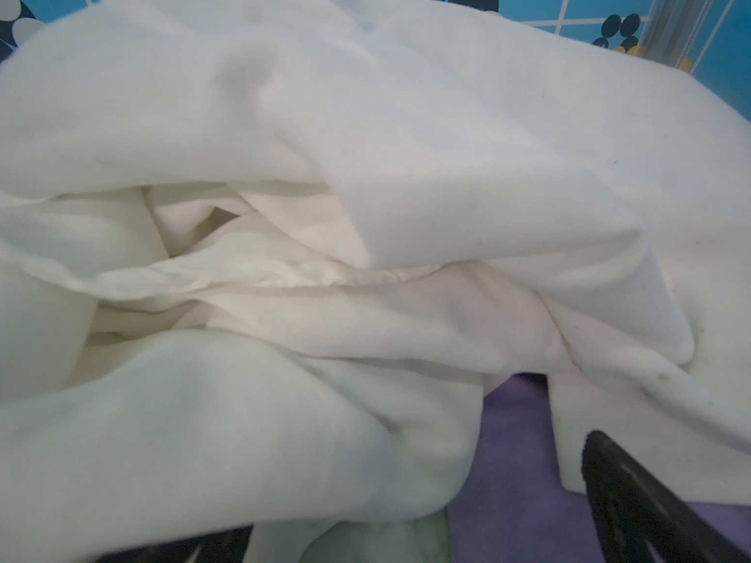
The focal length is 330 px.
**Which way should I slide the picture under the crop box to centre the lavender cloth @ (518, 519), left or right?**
left

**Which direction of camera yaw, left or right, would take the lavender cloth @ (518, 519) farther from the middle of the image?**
left

